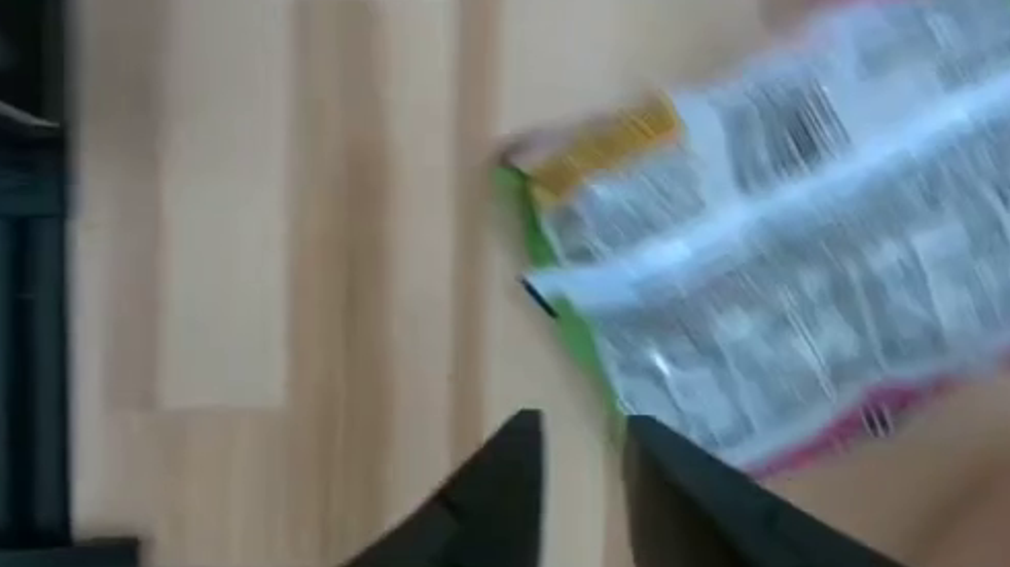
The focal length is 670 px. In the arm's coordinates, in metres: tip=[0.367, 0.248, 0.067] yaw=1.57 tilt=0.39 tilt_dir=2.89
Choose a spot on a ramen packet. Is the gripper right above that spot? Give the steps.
Ramen packet: at (823, 235)
Spot straight below the gripper: (535, 397)
Offset right in the picture: about 0.061 m
Offset up in the picture: about 0.040 m
Picture right, in the arm's axes = (cos(yaw), sin(yaw)) = (cos(1.57), sin(1.57)) = (0.001, 1.000)
Picture up, in the arm's axes = (-sin(yaw), cos(yaw)) = (-1.000, 0.001)
Move = offset right * picture right + offset up * picture up = 0.061 * (0.001, 1.000) + 0.040 * (-1.000, 0.001) = (-0.040, 0.061) m
New position = tip + move = (0.367, 0.248) + (-0.040, 0.061) = (0.327, 0.309) m
Distance to move = sqrt((-0.040)^2 + 0.061^2) = 0.073 m
Lined up (within 0.02 m)? 0.073 >= 0.02, so no
